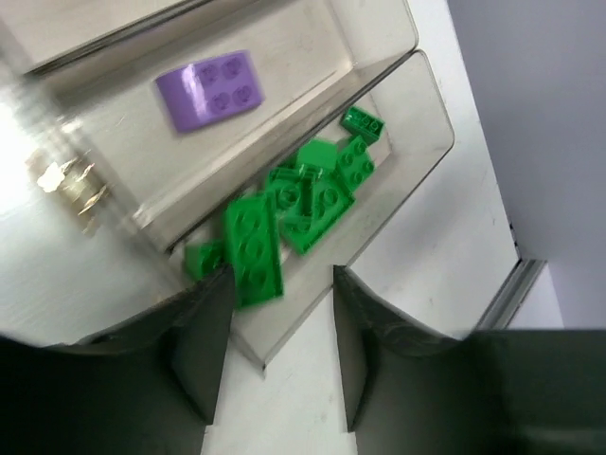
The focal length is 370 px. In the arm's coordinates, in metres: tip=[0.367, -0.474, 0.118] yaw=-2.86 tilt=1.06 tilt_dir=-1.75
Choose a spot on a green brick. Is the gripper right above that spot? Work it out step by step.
Green brick: at (203, 258)
Going straight down, the gripper lands at: (205, 261)
Error right in the picture ≈ -0.002 m
Error up in the picture ≈ 0.002 m
Picture right, in the arm's axes = (cos(yaw), sin(yaw)) = (cos(-2.86), sin(-2.86)) = (-0.961, -0.278)
Picture up, in the arm's axes = (-sin(yaw), cos(yaw)) = (0.278, -0.961)
Move = error right * picture right + error up * picture up = -0.002 * (-0.961, -0.278) + 0.002 * (0.278, -0.961) = (0.002, -0.001) m
New position = tip + move = (0.367, -0.474) + (0.002, -0.001) = (0.369, -0.475) m
Length of the move = sqrt(0.002^2 + (-0.001)^2) = 0.002 m
Lined up (within 0.02 m)? 0.002 < 0.02, so yes
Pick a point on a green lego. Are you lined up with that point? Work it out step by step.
Green lego: at (251, 227)
Going straight down, the gripper lands at: (205, 261)
Error right in the picture ≈ 0.024 m
Error up in the picture ≈ 0.019 m
Picture right, in the arm's axes = (cos(yaw), sin(yaw)) = (cos(-2.86), sin(-2.86)) = (-0.961, -0.278)
Picture up, in the arm's axes = (-sin(yaw), cos(yaw)) = (0.278, -0.961)
Move = error right * picture right + error up * picture up = 0.024 * (-0.961, -0.278) + 0.019 * (0.278, -0.961) = (-0.018, -0.025) m
New position = tip + move = (0.367, -0.474) + (-0.018, -0.025) = (0.349, -0.499) m
Length of the move = sqrt((-0.018)^2 + (-0.025)^2) = 0.031 m
Lined up (within 0.02 m)? 0.031 >= 0.02, so no
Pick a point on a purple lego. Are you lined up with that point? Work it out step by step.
Purple lego: at (204, 92)
Going straight down, the gripper lands at: (205, 261)
Error right in the picture ≈ -0.002 m
Error up in the picture ≈ 0.093 m
Picture right, in the arm's axes = (cos(yaw), sin(yaw)) = (cos(-2.86), sin(-2.86)) = (-0.961, -0.278)
Picture up, in the arm's axes = (-sin(yaw), cos(yaw)) = (0.278, -0.961)
Move = error right * picture right + error up * picture up = -0.002 * (-0.961, -0.278) + 0.093 * (0.278, -0.961) = (0.028, -0.089) m
New position = tip + move = (0.367, -0.474) + (0.028, -0.089) = (0.395, -0.563) m
Length of the move = sqrt(0.028^2 + (-0.089)^2) = 0.093 m
Lined up (within 0.02 m)? 0.093 >= 0.02, so no
